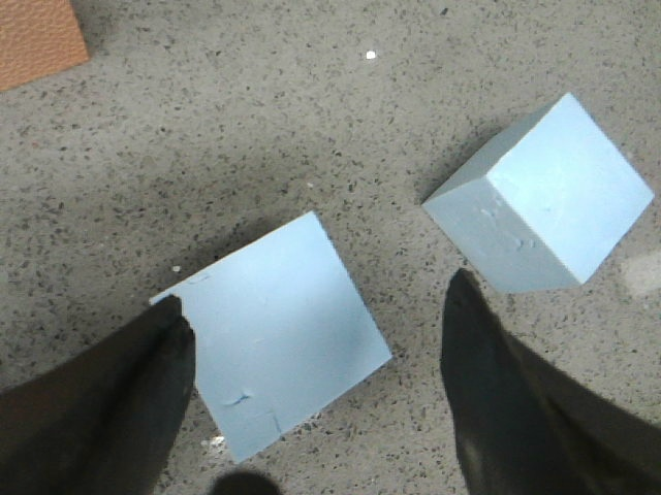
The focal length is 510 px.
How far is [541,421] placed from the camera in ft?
0.252

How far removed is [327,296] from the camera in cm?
17.3

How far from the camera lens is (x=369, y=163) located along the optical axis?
0.251 metres

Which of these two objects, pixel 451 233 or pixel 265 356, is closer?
pixel 265 356

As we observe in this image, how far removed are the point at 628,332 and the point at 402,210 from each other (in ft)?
0.464

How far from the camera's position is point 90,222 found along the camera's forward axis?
21.1 cm

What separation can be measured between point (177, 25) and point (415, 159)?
0.131 meters

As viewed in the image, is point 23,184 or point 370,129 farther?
point 370,129

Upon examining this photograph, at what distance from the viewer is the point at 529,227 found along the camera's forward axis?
0.199 meters

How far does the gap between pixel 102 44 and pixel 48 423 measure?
20.3cm

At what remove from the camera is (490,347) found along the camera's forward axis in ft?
0.310

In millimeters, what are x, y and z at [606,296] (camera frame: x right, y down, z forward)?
(148, 39, 274)

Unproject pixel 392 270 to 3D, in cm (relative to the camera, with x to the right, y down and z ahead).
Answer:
(3.0, 2.2, 24.4)

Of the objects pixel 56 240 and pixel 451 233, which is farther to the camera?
pixel 451 233

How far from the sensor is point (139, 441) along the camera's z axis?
0.088 metres

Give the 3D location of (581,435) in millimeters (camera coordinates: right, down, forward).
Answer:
(35, 29, 70)

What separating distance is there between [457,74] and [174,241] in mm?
171

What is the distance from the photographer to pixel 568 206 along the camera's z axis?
20.5cm

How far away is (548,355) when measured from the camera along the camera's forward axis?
259 millimetres

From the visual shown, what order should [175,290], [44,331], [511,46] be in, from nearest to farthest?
[175,290], [44,331], [511,46]

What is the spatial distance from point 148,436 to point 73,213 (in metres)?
0.147

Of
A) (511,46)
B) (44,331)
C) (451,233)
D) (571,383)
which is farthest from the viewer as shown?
(511,46)

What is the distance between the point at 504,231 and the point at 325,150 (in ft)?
0.299
